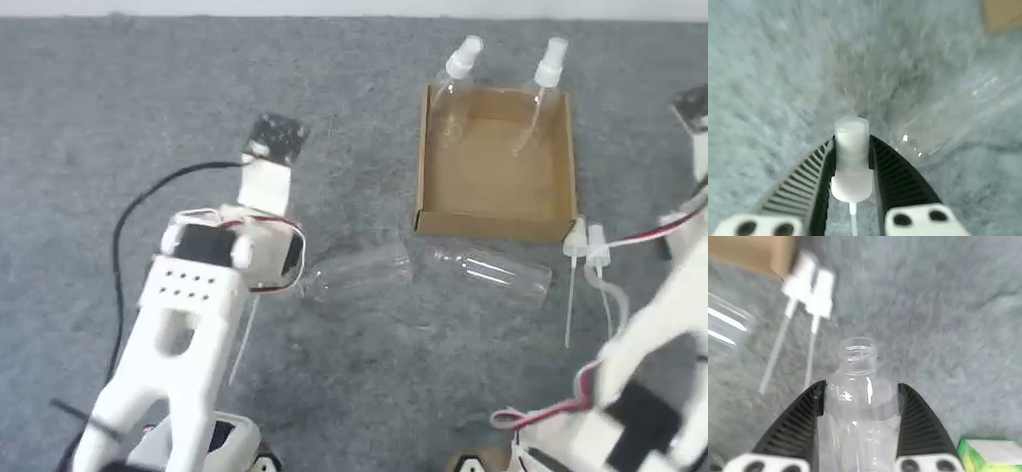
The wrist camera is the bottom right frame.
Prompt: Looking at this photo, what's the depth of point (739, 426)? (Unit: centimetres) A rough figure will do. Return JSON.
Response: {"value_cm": 23}

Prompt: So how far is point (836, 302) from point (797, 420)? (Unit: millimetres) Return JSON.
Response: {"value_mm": 151}

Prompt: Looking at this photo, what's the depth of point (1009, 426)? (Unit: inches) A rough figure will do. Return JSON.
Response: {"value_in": 12}

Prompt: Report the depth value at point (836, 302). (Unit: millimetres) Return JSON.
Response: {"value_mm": 225}

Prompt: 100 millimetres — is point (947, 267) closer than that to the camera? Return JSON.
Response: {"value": false}

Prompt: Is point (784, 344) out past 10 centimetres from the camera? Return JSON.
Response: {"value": true}

